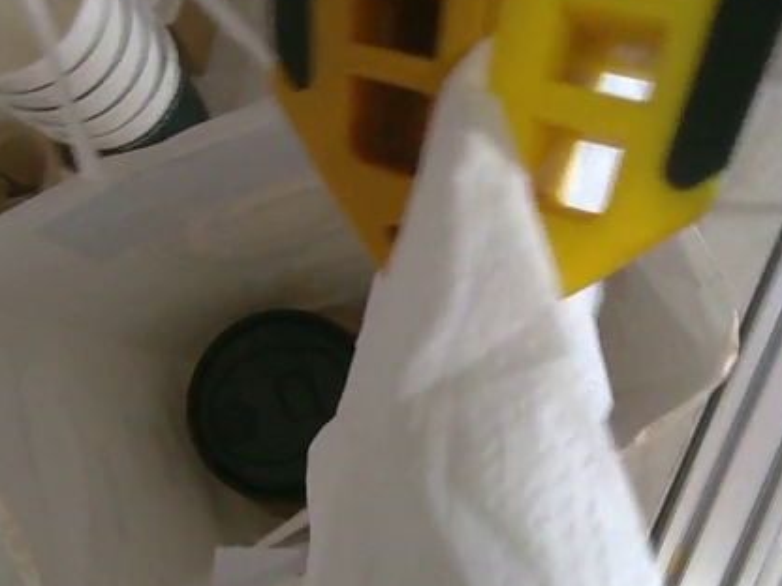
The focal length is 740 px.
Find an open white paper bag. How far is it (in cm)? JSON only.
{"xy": [62, 344], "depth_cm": 28.3}
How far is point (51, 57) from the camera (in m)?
0.32
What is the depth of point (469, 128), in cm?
6.5
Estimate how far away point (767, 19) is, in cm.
6.1
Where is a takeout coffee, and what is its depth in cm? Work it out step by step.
Location: (273, 404)
Endpoints: (231, 487), (293, 309)
Apparent size = sqrt((293 - 231)^2 + (487 - 309)^2) = 188 px
True size ≈ 8.3 cm
Depth = focal length * true size / apparent size = 740 * 8.3 / 188 = 32.7 cm
